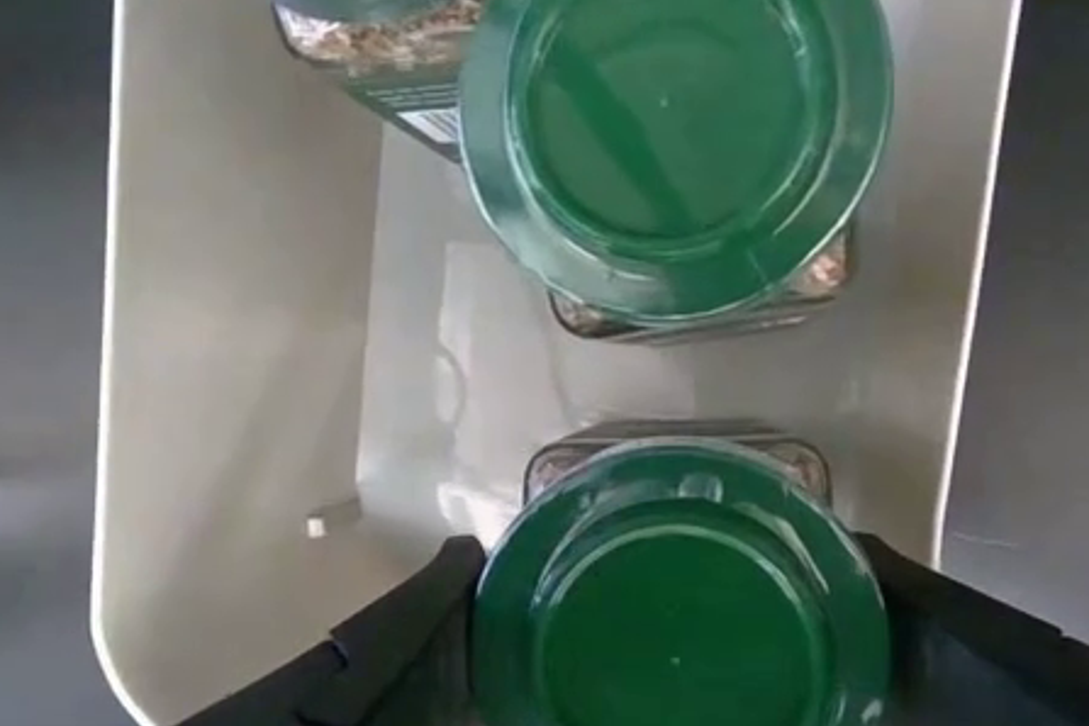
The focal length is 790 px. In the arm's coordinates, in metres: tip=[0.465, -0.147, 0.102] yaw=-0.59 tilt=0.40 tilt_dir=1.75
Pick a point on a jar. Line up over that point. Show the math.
Jar: pixel (673, 651)
Spot straight below the gripper: (662, 579)
Gap right in the image ≈ 0.007 m
Gap up in the image ≈ 0.000 m
Image right, in the arm's axes = (cos(yaw), sin(yaw)) = (cos(-0.59), sin(-0.59)) = (0.831, -0.556)
Image up, in the arm's axes = (-sin(yaw), cos(yaw)) = (0.556, 0.831)
Move = gap right * image right + gap up * image up = 0.007 * (0.831, -0.556) + 0.000 * (0.556, 0.831) = (0.006, -0.004) m
Target = tip + move = (0.465, -0.147) + (0.006, -0.004) = (0.471, -0.151) m
Length of the move = sqrt(0.006^2 + (-0.004)^2) = 0.007 m
Lined up to begin with (within 0.02 m)? 0.007 < 0.02, so yes
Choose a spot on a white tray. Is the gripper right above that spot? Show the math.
White tray: pixel (242, 434)
Spot straight below the gripper: (662, 579)
Gap right in the image ≈ -0.089 m
Gap up in the image ≈ 0.018 m
Image right, in the arm's axes = (cos(yaw), sin(yaw)) = (cos(-0.59), sin(-0.59)) = (0.831, -0.556)
Image up, in the arm's axes = (-sin(yaw), cos(yaw)) = (0.556, 0.831)
Move = gap right * image right + gap up * image up = -0.089 * (0.831, -0.556) + 0.018 * (0.556, 0.831) = (-0.064, 0.064) m
Target = tip + move = (0.465, -0.147) + (-0.064, 0.064) = (0.401, -0.083) m
Length of the move = sqrt((-0.064)^2 + 0.064^2) = 0.091 m
Lined up (within 0.02 m)? 0.091 >= 0.02, so no
